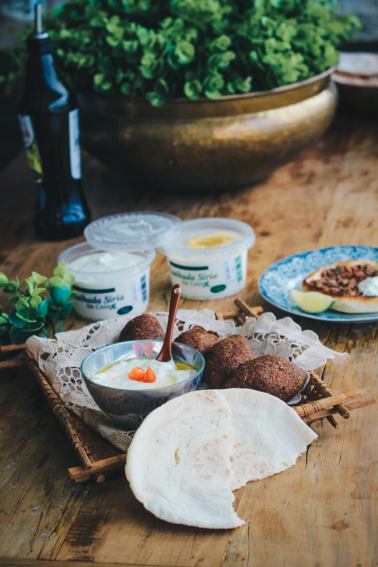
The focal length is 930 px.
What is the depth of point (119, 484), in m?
0.876
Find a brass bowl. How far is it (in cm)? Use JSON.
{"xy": [207, 133], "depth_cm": 131.5}
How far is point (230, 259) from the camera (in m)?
1.146
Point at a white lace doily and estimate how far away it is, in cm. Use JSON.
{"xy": [107, 332], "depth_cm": 104.4}
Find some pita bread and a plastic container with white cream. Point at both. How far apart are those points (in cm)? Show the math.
Pita bread: at (212, 452), depth ≈ 84.7 cm
Plastic container with white cream: at (116, 262), depth ≈ 114.1 cm
Gap in the image plane ≈ 20.9 cm
Depth gap = 114.1 − 84.7 = 29.4 cm
Distance = √(gap in the image plane² + depth gap²) = √(20.9² + 29.4²) = 36.1 cm
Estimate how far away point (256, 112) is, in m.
1.332
